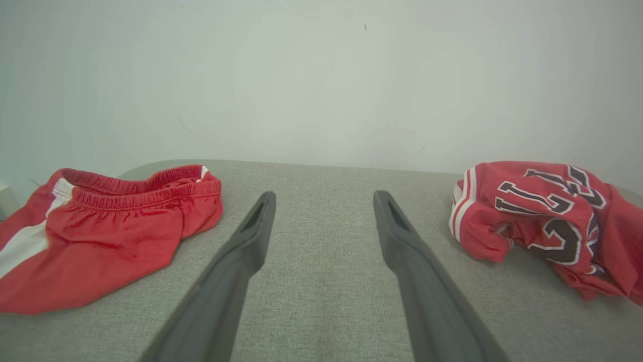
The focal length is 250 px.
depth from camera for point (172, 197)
26.7 cm
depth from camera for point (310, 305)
20.3 cm
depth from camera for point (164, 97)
54.4 cm
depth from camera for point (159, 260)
22.4 cm
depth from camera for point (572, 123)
57.7 cm
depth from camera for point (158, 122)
56.9 cm
